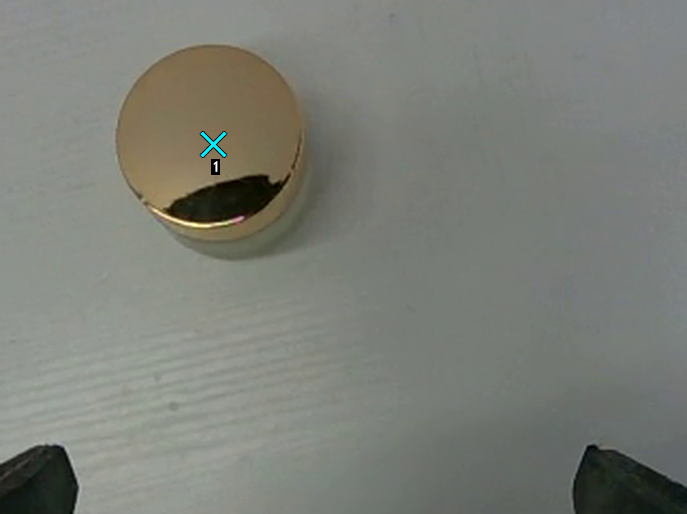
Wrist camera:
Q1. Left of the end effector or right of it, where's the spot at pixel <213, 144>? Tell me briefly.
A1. My answer: left.

